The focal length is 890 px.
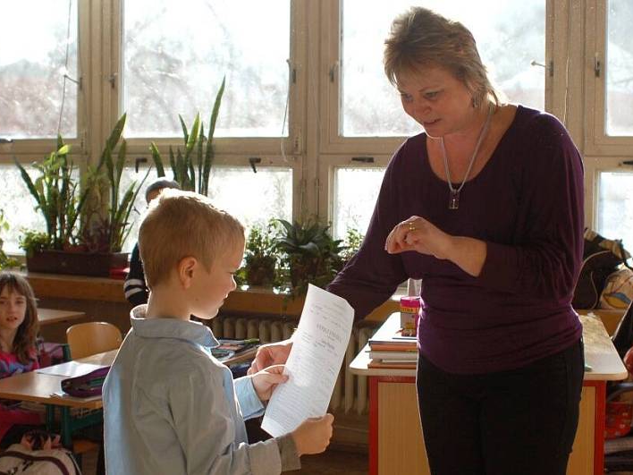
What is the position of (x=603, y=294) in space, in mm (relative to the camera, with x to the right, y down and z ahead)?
(1309, 261, 4072)

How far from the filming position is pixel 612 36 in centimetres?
434

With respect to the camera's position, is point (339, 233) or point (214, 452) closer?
point (214, 452)

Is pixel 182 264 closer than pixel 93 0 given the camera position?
Yes

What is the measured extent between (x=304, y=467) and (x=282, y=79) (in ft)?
7.05

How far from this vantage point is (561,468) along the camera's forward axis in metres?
1.71

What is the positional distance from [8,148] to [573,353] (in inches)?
193

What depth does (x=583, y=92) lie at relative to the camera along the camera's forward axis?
4369mm

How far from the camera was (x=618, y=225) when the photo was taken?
4.40 m

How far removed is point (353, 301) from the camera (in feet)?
6.61

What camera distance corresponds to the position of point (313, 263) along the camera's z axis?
15.2 ft

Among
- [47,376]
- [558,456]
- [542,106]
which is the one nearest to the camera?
[558,456]

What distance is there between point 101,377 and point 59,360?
0.92 metres

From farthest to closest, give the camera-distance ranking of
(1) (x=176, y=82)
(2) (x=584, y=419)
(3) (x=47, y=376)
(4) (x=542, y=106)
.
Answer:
(1) (x=176, y=82) → (4) (x=542, y=106) → (3) (x=47, y=376) → (2) (x=584, y=419)

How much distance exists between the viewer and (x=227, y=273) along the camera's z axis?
1.54m

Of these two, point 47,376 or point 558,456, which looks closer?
point 558,456

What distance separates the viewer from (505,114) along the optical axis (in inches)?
71.5

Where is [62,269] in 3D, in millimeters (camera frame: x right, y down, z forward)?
(-1542, 195, 5401)

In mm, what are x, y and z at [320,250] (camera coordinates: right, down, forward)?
(21, 65, 4594)

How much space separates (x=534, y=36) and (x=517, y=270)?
316 centimetres

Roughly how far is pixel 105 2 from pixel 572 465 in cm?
408

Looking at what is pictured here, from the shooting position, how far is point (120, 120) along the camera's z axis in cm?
532

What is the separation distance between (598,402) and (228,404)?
5.30 ft
